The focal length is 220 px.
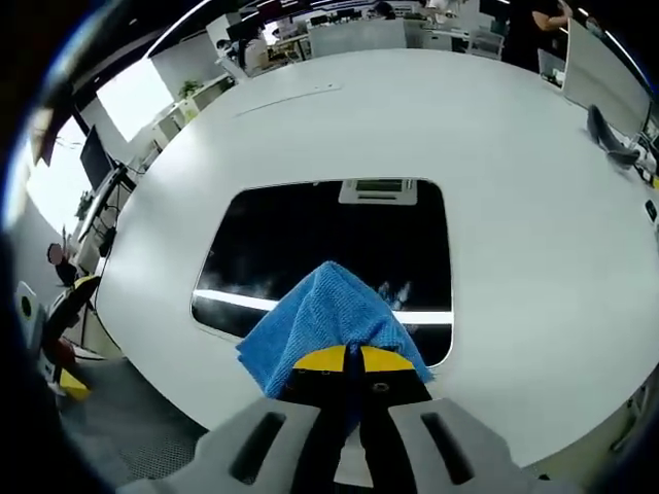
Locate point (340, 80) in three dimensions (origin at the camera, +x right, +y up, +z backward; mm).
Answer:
(-5, 407, -401)

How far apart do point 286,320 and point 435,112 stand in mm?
329

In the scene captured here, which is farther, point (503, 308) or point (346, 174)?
point (346, 174)

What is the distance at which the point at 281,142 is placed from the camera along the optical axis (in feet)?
0.924

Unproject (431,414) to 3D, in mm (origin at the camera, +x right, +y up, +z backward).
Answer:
(30, -55, -53)

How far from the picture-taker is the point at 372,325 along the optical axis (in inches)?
4.24

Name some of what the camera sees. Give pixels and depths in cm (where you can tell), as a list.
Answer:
- cleaning cloth (323,319): 11.0 cm
- mirror (309,247)

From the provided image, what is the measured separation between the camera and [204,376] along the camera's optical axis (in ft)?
0.456

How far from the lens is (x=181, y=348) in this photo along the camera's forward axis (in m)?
0.156

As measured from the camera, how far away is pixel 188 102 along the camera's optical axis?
2.386 metres

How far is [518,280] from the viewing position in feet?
0.416

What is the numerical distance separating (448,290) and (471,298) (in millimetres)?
21

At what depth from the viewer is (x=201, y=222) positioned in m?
0.235

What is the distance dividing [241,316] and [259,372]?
0.054 m

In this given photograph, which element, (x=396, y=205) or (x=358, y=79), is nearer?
(x=396, y=205)

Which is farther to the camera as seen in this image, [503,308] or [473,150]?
[473,150]

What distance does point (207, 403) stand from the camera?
0.412ft

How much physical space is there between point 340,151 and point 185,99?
14.023 ft
